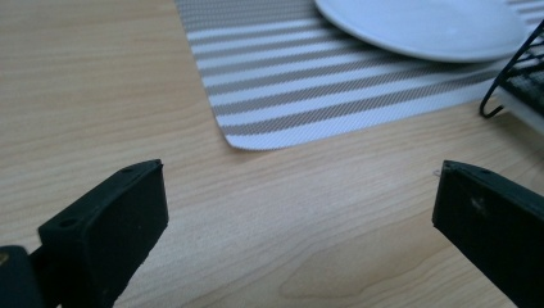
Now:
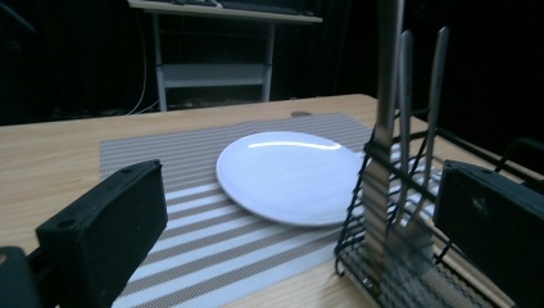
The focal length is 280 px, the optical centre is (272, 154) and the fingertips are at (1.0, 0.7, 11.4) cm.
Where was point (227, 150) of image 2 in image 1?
out of view
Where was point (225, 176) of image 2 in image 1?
[332, 8]
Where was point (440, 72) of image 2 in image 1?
out of view
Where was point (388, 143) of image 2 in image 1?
out of view
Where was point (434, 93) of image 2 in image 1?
out of view
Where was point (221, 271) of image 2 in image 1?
[340, 100]
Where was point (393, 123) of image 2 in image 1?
out of view
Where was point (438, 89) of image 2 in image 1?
out of view
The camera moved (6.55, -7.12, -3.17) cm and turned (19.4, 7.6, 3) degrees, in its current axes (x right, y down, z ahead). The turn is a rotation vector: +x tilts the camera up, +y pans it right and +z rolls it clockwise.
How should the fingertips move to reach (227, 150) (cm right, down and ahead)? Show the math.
In image 1: out of view, so can't triangulate
Depth by eye ≈ 37.4 cm
Right of the camera = (x - centre x) × depth / focal length = (227 - 272) × 37.4 / 280 = -6.0 cm
Down from the camera = (y - centre y) × depth / focal length = (150 - 154) × 37.4 / 280 = -0.5 cm
Offset = (right, down, depth) - fingertips = (-6.0, -0.5, 37.4) - (1.0, 0.7, 11.4) = (-7.0, -1.2, 26.0) cm
Between the fingers? no
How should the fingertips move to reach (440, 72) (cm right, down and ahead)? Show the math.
In image 1: out of view, so can't triangulate
Depth by eye ≈ 18.7 cm
Right of the camera ≈ 11.4 cm
Down from the camera ≈ -5.6 cm
Offset = (right, down, depth) - fingertips = (11.4, -5.6, 18.7) - (1.0, 0.7, 11.4) = (10.4, -6.3, 7.3) cm
Between the fingers? no
